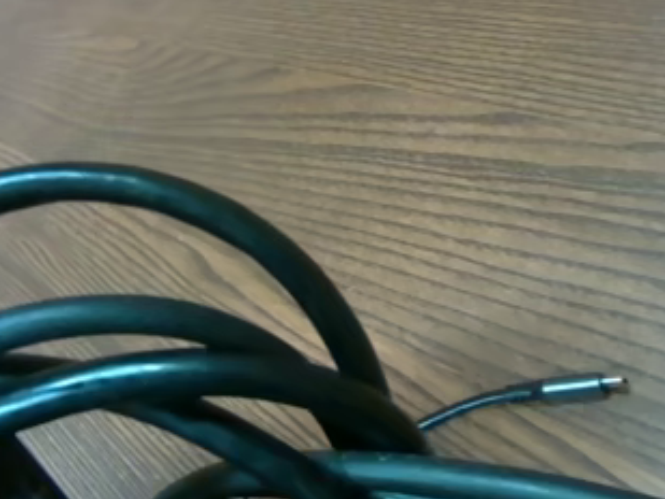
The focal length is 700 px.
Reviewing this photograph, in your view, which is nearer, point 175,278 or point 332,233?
point 332,233

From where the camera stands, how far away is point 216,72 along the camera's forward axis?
487 millimetres

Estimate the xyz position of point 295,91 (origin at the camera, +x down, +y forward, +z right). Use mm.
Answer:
(-94, 424, -20)

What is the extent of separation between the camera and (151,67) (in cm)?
54.4

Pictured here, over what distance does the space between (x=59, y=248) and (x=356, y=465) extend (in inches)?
17.96

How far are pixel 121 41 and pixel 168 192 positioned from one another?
0.554 m

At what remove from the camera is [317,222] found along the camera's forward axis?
35.9cm

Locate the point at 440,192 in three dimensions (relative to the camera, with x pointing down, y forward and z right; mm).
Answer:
(-26, 322, 50)

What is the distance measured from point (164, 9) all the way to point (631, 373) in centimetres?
48.0

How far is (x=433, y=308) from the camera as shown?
29.3 centimetres

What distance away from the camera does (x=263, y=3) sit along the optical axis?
1.630 feet

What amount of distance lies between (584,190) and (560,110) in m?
0.046

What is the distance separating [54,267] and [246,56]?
0.189 meters

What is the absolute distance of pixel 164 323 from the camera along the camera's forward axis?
7.8 centimetres

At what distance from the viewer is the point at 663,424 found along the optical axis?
8.57 inches

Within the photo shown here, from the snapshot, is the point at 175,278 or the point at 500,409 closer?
the point at 500,409

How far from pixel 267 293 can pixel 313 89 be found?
0.434 ft

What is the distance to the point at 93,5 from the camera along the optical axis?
26.29 inches

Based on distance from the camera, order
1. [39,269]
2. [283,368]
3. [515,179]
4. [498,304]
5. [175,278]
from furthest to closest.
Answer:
[39,269] → [175,278] → [515,179] → [498,304] → [283,368]

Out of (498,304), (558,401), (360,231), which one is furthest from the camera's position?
(360,231)

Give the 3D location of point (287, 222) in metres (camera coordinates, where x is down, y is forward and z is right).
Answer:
(-0.014, 0.373, -0.023)

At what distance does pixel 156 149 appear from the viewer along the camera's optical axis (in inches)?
19.02

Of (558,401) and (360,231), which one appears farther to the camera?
(360,231)
